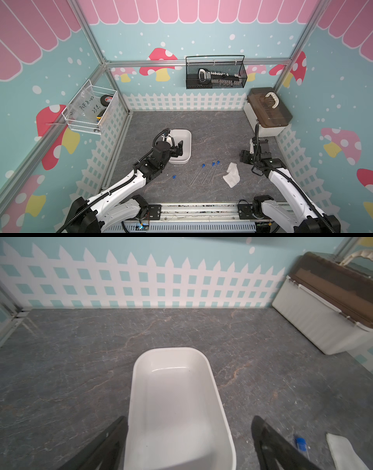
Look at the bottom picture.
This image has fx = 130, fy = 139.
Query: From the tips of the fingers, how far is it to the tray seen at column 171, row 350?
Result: 8.6 inches
